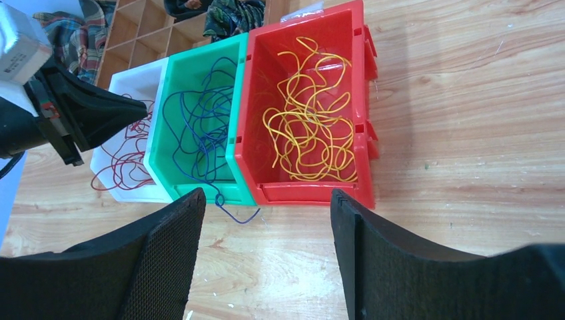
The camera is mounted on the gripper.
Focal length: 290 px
In this image, how far are the gripper's fingertips from the red bin located at (336,27) in centimetres? Number only.
Answer:
19.8
State the lateral offset of the plaid cloth located at (234,17) with respect to the gripper tips. Answer in centimetres.
Answer:
left by 5.1
Would the hand remain short of the plaid cloth located at (234,17) following a 10 cm forward move along its axis? Write 1 for yes and 0 for no.
Answer:
1
